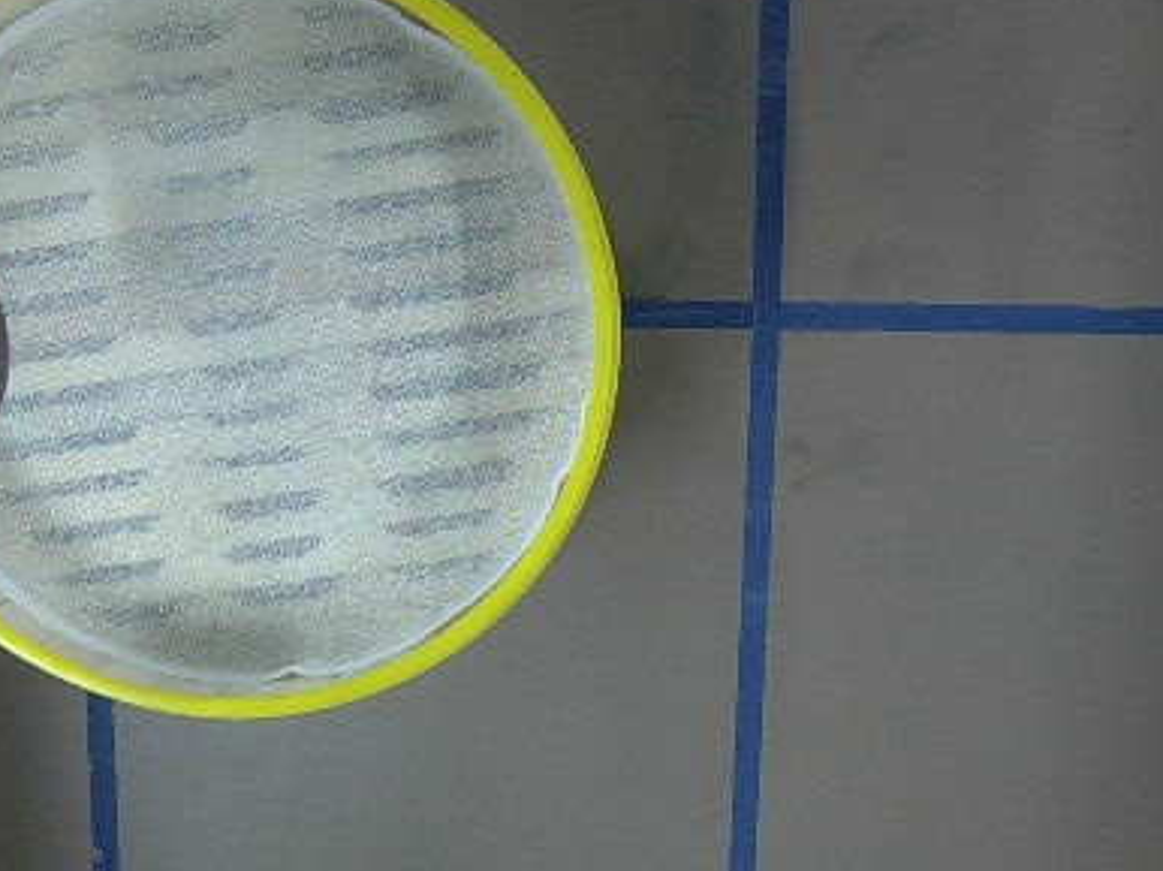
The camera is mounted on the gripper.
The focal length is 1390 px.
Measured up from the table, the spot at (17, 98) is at 9 cm.
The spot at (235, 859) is 0 cm above the table.
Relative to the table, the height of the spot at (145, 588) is 9 cm.
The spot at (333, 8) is 9 cm above the table.
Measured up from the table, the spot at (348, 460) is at 9 cm.
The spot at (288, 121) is 9 cm above the table.
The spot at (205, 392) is 9 cm above the table.
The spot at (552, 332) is 9 cm above the table.
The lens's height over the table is 50 cm.
